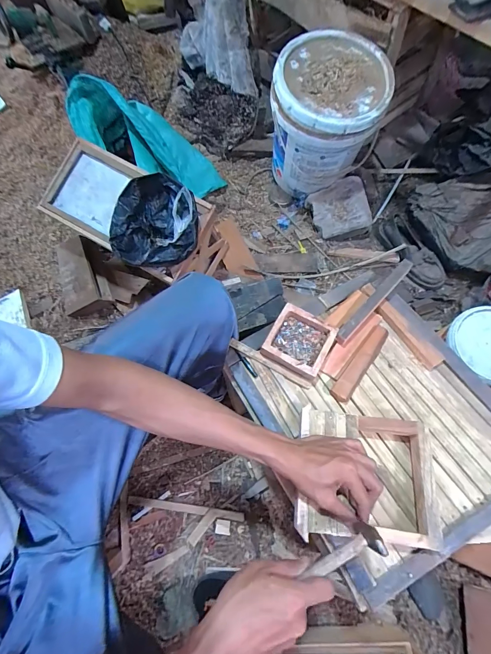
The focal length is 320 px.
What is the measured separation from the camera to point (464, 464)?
0.466 meters

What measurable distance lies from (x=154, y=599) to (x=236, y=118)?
143.9cm

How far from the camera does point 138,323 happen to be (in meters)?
0.418

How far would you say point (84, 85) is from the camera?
864 mm

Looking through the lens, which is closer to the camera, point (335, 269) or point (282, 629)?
point (282, 629)

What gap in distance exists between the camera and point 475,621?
0.636 metres

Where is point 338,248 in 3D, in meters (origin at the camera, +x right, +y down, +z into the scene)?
(0.307, -0.260, 1.059)

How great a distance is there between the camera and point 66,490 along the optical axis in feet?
1.296

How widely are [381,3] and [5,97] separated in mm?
1410

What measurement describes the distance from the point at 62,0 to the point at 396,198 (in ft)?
4.221

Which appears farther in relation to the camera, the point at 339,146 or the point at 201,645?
the point at 339,146

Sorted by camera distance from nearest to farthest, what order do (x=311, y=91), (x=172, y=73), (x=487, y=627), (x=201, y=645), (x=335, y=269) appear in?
1. (x=201, y=645)
2. (x=487, y=627)
3. (x=311, y=91)
4. (x=335, y=269)
5. (x=172, y=73)

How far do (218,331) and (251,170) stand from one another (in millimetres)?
957

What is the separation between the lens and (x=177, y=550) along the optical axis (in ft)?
2.341

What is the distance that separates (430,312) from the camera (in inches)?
38.75

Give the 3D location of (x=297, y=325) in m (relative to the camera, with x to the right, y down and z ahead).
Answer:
(0.088, -0.003, 0.549)

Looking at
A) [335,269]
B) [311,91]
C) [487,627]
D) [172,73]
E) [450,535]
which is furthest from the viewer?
[172,73]

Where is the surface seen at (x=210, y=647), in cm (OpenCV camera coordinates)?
(-3.0, 27.3, 27.4)

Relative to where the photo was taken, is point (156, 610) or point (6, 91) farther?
point (6, 91)

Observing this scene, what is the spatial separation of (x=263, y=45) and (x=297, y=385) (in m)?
1.468

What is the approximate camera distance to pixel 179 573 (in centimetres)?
69.9

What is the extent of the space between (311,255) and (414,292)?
1.135 feet

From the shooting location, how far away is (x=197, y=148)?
1.155 meters
